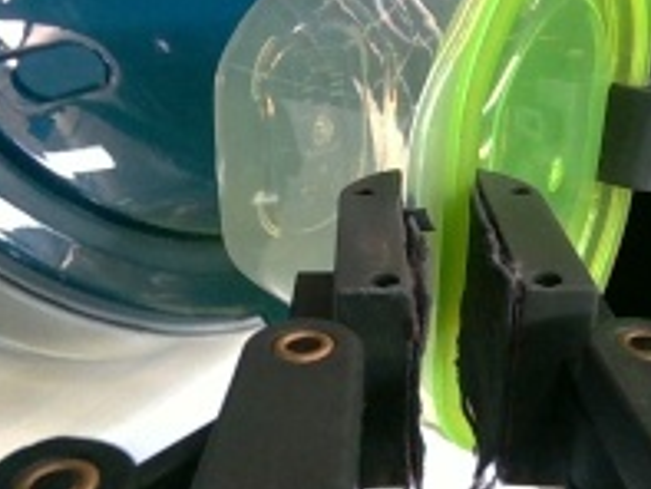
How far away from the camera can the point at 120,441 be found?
0.403 metres

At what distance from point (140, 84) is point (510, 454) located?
0.140 meters

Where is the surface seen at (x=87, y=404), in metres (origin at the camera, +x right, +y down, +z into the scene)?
(-0.128, 0.086, 0.399)

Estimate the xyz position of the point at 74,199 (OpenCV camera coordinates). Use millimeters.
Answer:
(-54, -10, 157)

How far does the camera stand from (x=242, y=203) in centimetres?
16.8

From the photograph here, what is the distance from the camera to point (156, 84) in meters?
0.190

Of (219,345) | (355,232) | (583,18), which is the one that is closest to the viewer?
(355,232)

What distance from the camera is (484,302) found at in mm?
89

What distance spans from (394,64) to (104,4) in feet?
0.310

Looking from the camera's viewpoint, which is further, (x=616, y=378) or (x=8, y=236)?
(x=8, y=236)

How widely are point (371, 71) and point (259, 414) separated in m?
0.093

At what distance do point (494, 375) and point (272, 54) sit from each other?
0.105 m

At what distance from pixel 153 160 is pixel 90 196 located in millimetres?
22

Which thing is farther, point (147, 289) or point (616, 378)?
point (147, 289)

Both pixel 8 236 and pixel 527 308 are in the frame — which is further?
pixel 8 236

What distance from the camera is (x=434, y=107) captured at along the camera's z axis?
0.101 meters

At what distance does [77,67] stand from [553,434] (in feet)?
0.466

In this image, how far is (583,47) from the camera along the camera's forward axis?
166 millimetres

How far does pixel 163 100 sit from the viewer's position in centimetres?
18.8

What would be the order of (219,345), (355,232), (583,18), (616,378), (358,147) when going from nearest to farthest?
(616,378), (355,232), (358,147), (583,18), (219,345)

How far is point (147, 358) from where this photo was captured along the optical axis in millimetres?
433

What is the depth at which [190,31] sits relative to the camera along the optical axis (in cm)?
20.8

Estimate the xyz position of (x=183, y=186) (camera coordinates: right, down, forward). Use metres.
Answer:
(-0.035, -0.014, 0.178)
